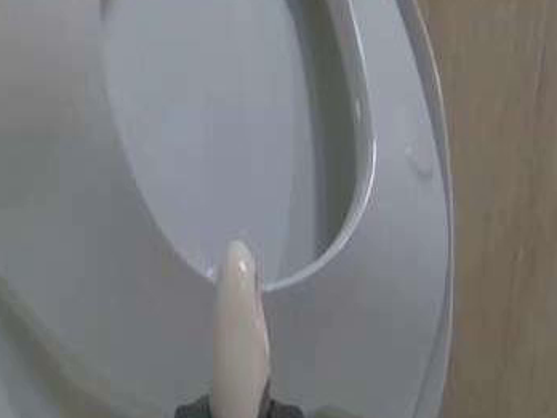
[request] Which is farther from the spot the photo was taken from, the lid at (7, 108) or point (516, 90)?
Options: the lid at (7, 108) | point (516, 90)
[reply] point (516, 90)
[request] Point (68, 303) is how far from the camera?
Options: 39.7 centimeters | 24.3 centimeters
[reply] 24.3 centimeters
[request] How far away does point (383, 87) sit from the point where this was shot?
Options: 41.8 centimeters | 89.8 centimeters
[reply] 41.8 centimeters
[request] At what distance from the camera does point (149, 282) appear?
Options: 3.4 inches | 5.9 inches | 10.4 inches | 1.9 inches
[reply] 10.4 inches
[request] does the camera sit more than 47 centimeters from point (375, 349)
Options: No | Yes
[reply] No
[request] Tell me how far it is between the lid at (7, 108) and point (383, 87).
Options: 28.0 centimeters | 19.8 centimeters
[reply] 28.0 centimeters
